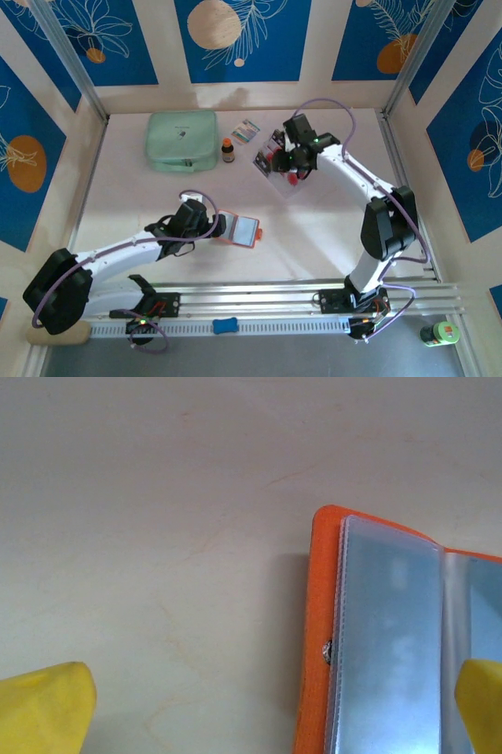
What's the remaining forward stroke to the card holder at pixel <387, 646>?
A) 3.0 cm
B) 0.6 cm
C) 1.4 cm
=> A
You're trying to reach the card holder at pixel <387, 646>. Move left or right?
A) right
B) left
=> A
